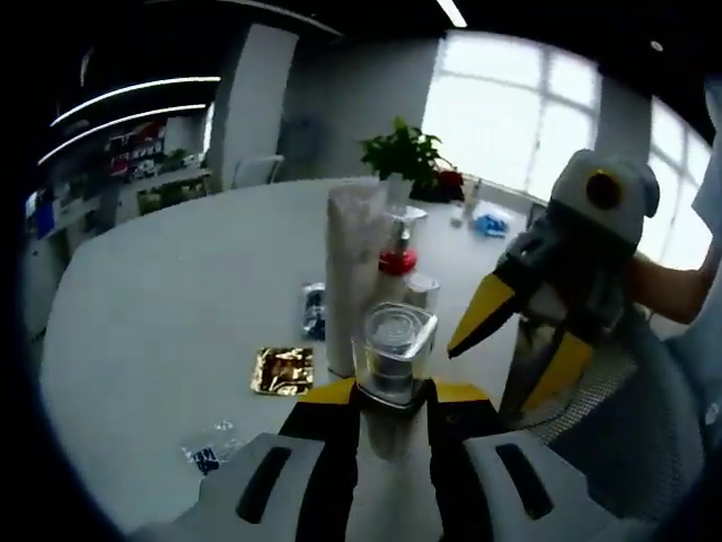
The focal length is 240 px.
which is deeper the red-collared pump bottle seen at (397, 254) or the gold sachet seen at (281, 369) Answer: the gold sachet
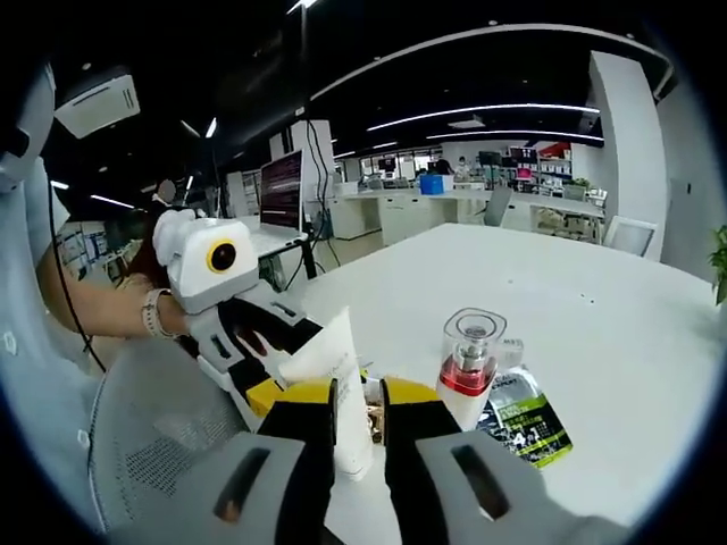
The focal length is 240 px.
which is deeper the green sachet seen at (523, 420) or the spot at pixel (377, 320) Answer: the spot at pixel (377, 320)
